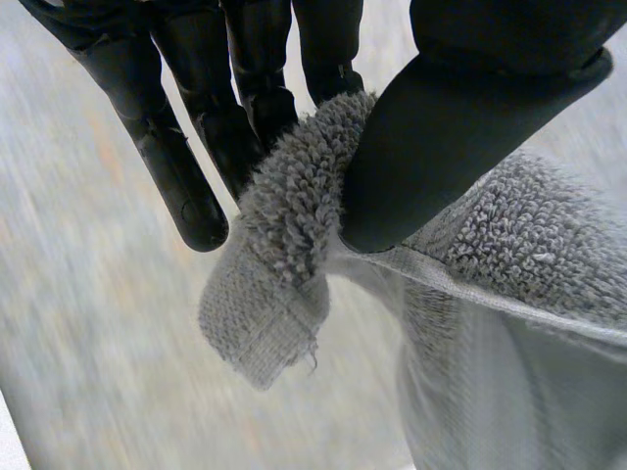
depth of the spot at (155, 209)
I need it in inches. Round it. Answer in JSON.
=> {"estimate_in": 21}
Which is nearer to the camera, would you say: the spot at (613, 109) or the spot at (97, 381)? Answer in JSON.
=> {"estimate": "spot at (97, 381)"}
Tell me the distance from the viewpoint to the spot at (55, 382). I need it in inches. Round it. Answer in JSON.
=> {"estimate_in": 20}
